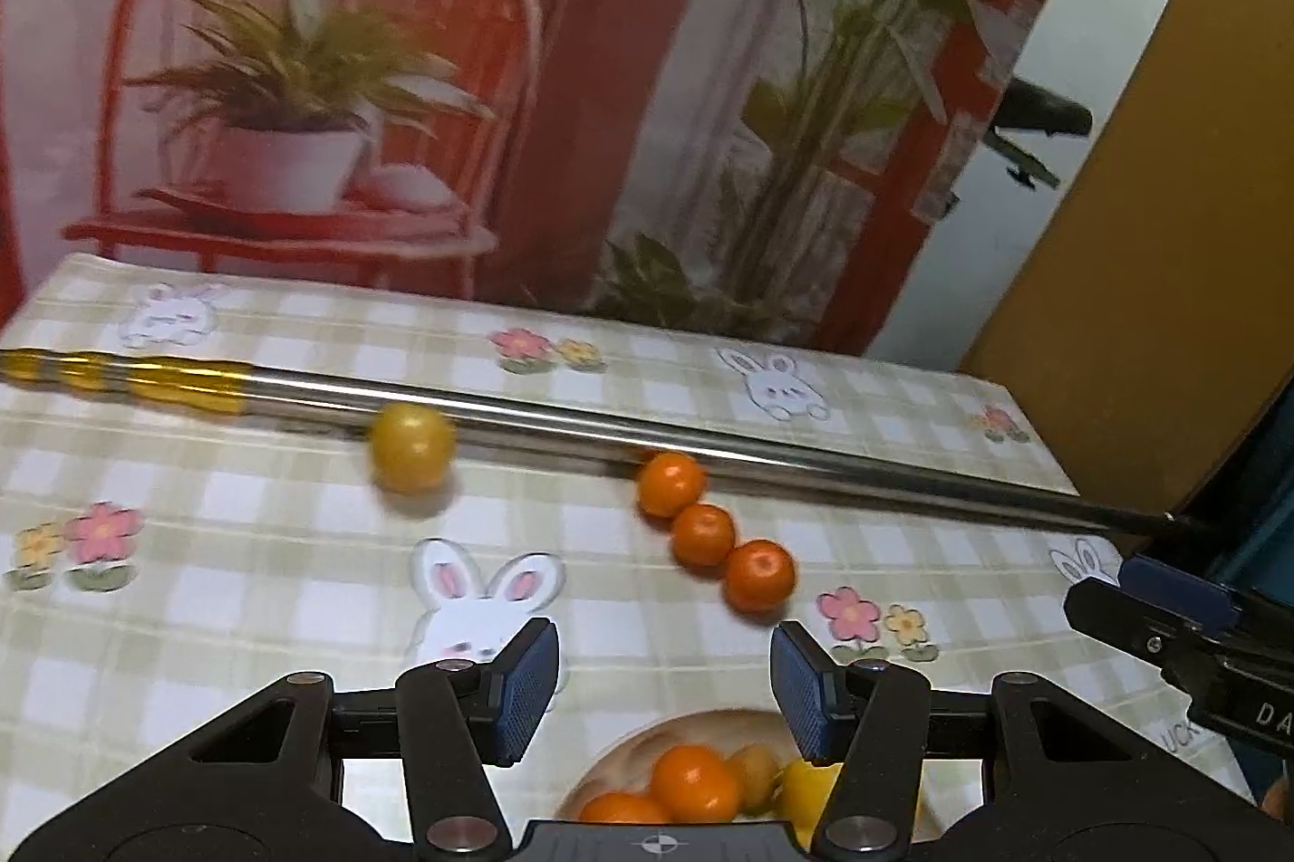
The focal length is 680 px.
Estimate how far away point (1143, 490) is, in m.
0.605
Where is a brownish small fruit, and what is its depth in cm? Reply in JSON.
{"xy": [754, 765], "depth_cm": 26.1}
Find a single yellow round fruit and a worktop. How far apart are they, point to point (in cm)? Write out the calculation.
Single yellow round fruit: at (412, 446), depth ~ 31.3 cm
Worktop: at (248, 557), depth ~ 27.6 cm
Offset across the image ~ 9.2 cm
Depth offset = 31.3 - 27.6 = 3.7 cm
Total distance = sqrt(offset across the image**2 + depth offset**2) = sqrt(9.2**2 + 3.7**2) = 9.9 cm
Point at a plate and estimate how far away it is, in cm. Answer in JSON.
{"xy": [621, 765], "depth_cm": 24.9}
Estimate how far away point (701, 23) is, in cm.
51.8
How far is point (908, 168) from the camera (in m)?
0.680
